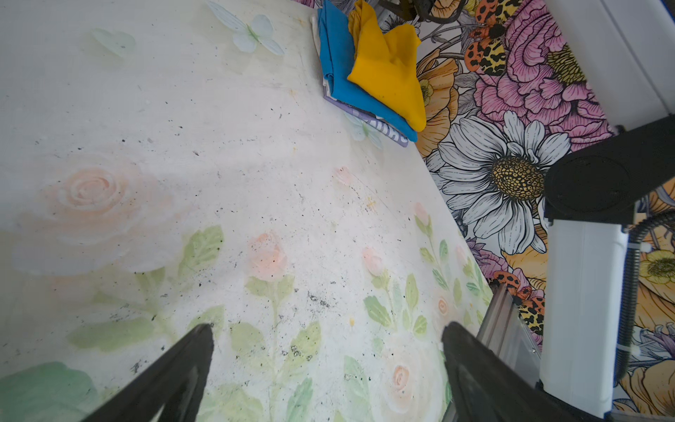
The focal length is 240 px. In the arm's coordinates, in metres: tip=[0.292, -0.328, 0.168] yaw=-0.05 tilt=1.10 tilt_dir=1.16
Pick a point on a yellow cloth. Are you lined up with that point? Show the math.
Yellow cloth: pixel (385, 60)
Spot straight below the gripper: (224, 347)
Offset right in the image ≈ 0.163 m
Offset up in the image ≈ 0.411 m
Image right, in the arm's axes = (cos(yaw), sin(yaw)) = (cos(-0.05), sin(-0.05)) = (0.999, -0.050)
Image up, in the arm's axes = (-sin(yaw), cos(yaw)) = (0.050, 0.999)
Move = offset right × image right + offset up × image up = 0.163 × (0.999, -0.050) + 0.411 × (0.050, 0.999) = (0.183, 0.402) m
Goal = tip + move = (0.292, -0.328) + (0.183, 0.402) = (0.475, 0.074) m
Length of the move = √(0.183² + 0.402²) = 0.442 m
Lined up (within 0.02 m)? 0.442 ≥ 0.02, so no
